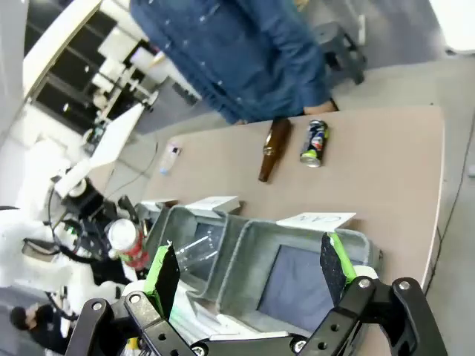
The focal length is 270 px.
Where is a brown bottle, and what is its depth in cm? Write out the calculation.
Position in the image: (274, 150)
Edge pixels: (263, 146), (284, 153)
Size in pixels = √((284 − 263)² + (153 − 146)²) = 22 px
Physical size ≈ 6.4 cm
Depth = focal length × physical size ÷ size in pixels = 270 × 6.4 ÷ 22 = 78.5 cm
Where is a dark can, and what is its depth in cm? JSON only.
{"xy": [315, 143], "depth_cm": 62.6}
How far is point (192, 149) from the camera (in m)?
1.125
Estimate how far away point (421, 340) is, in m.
0.062
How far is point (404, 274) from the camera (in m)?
0.399
